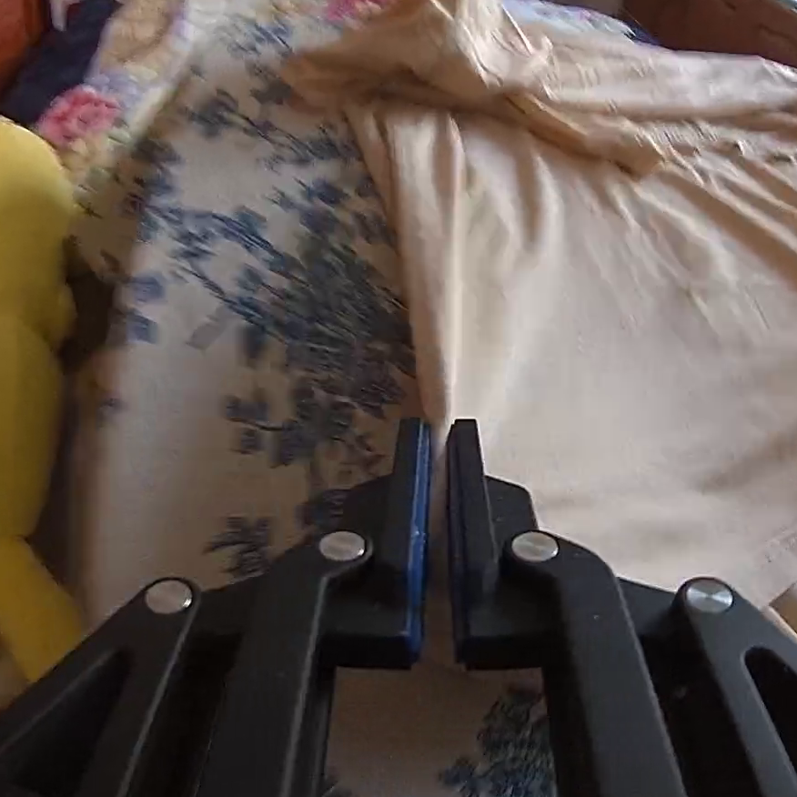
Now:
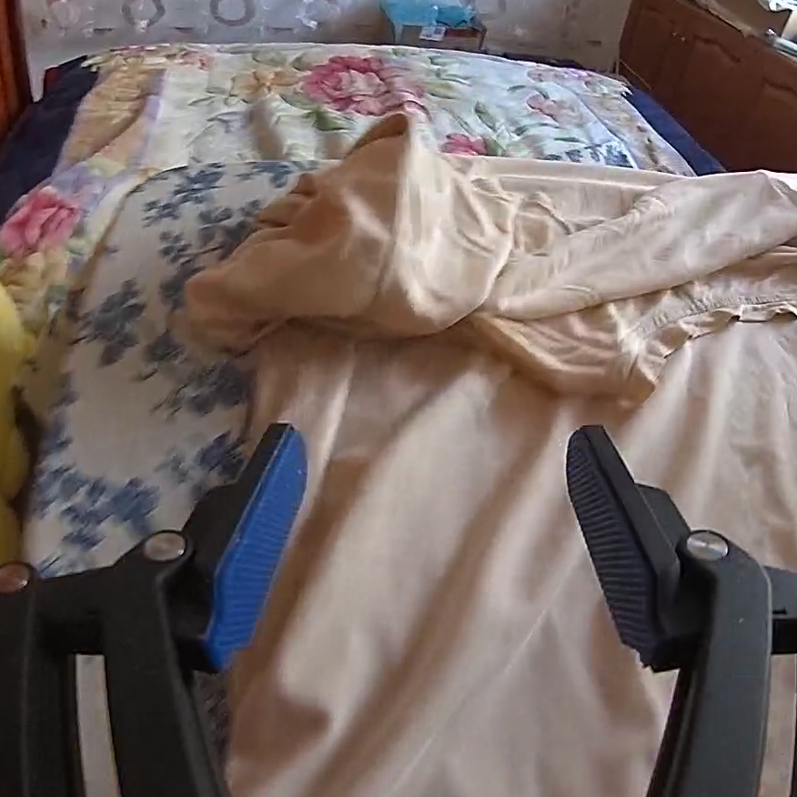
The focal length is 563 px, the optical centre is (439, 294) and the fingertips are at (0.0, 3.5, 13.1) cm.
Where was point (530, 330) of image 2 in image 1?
[563, 113]
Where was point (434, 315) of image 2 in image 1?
[487, 81]
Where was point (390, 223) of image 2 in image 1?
[453, 10]
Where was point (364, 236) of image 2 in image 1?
[434, 13]
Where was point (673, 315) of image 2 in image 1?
[682, 135]
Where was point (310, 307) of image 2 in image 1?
[394, 63]
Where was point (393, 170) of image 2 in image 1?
out of view
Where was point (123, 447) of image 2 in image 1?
[229, 186]
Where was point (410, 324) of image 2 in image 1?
[469, 86]
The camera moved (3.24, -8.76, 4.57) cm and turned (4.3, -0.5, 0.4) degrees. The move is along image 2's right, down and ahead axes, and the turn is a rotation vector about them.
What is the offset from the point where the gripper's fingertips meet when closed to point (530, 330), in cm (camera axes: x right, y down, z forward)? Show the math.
Same point in image 1: (563, 113)
Lens distortion: small
With the camera's turn undone = (563, 113) rotated by (-4.3, 0.5, -0.4) degrees = (564, 157)
Parallax in y = 157 − 330 = -173 px
Pixels from centre = 157 − 294 = -137 px
Depth = (focal length × move down − pixels from centre × move ahead) / parallax = (563 × (-8.76) − (-137) × 4.57) / (-173) = (-4931.88 − (-626.09)) / (-173) = -4305.79 / (-173) = 24.9 cm
Right of the camera = (x − centre x) × depth / focal length = (530 − 439) × 24.9 / 563 = 4.0 cm
Down from the camera = (y − centre y) × depth / focal length = (330 − 294) × 24.9 / 563 = 1.6 cm
Offset = (right, down, depth) − fingertips = (4.0, 1.6, 24.9) − (0.0, 3.5, 13.1) = (4.0, -1.9, 11.8) cm
Between the fingers? no
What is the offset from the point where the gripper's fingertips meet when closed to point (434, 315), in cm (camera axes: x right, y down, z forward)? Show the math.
Same point in image 1: (487, 81)
Lens distortion: small
With the camera's turn undone = (487, 81) rotated by (-4.3, 0.5, -0.4) degrees = (489, 128)
Parallax in y = 128 − 315 = -187 px
Pixels from centre = 128 − 294 = -166 px
Depth = (focal length × move down − pixels from centre × move ahead) / parallax = (563 × (-8.76) − (-166) × 4.57) / (-187) = (-4931.88 − (-758.62)) / (-187) = -4173.26 / (-187) = 22.3 cm
Right of the camera = (x − centre x) × depth / focal length = (434 − 439) × 22.3 / 563 = -0.2 cm
Down from the camera = (y − centre y) × depth / focal length = (315 − 294) × 22.3 / 563 = 0.8 cm
Offset = (right, down, depth) − fingertips = (-0.2, 0.8, 22.3) − (0.0, 3.5, 13.1) = (-0.2, -2.7, 9.2) cm
Between the fingers? no
